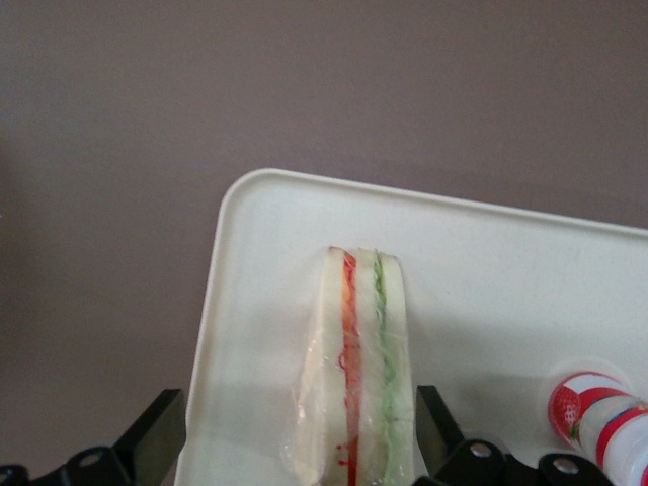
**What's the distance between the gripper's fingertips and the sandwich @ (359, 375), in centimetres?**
approx 4.1 centimetres

